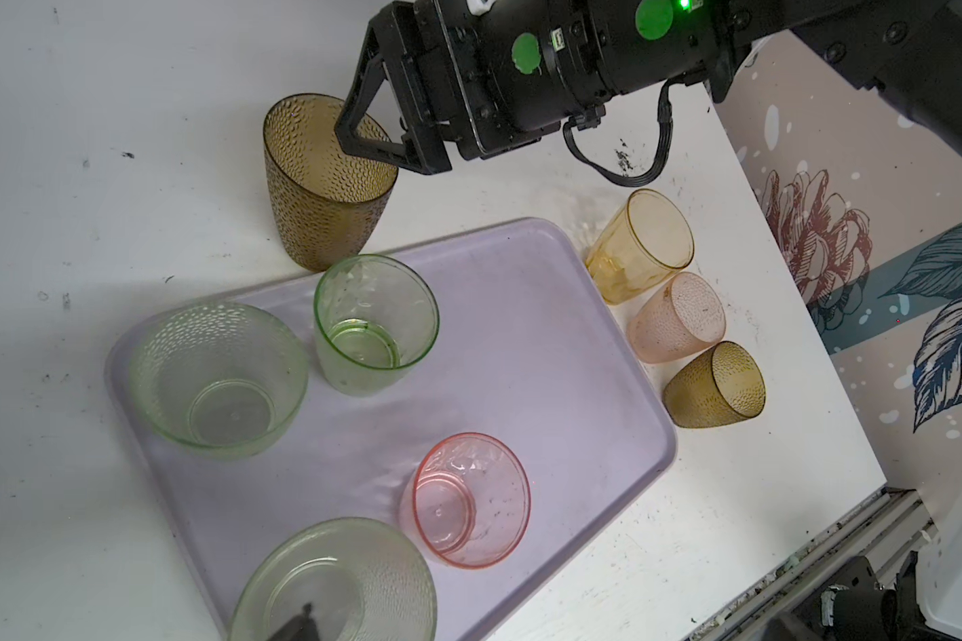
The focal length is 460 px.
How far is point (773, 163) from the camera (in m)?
0.777
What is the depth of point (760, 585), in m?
0.487
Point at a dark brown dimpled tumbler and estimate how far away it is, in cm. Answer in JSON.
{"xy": [326, 227], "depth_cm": 29.1}
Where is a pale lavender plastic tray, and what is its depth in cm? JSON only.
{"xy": [530, 374], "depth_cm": 41.3}
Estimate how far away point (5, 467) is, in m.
0.237
